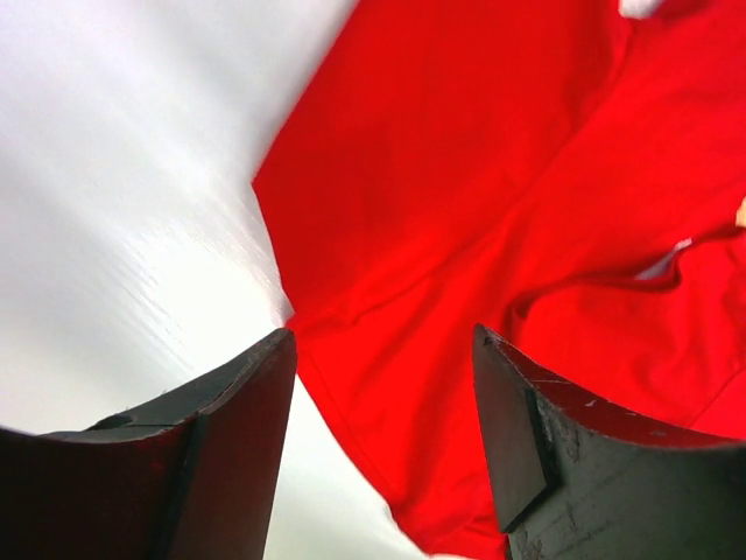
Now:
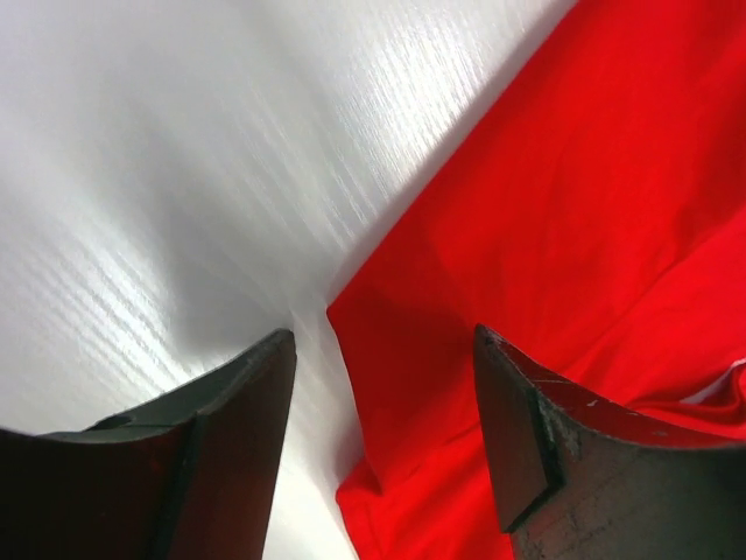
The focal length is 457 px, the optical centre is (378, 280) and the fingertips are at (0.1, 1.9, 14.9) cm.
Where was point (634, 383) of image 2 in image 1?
[559, 262]
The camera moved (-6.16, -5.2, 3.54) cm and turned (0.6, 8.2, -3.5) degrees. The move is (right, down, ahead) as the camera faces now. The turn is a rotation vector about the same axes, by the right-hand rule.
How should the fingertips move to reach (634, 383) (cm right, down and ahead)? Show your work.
Same point in image 1: (559, 262)
Lens distortion: small
With the camera's turn undone = (559, 262) rotated by (-0.6, -8.2, 3.5) degrees = (488, 276)
Shift in x = 488 − 634 = -146 px
Pixels from centre = 488 − 378 = 110 px
Depth = (focal length × move right − pixels from centre × move ahead) ÷ shift = (457 × (-6.16) − 110 × 3.54) ÷ (-146) = (-2815.12 − 389.4) ÷ (-146) = -3204.52 ÷ (-146) = 21.9 cm
Right of the camera ≈ 12.4 cm
Down from the camera ≈ 5.0 cm
From the fingertips = (right, down, depth) − fingertips = (12.4, 5.0, 21.9) − (0.1, 1.9, 14.9) = (12.3, 3.1, 7.0) cm
Would closing now pinch that exact spot? no
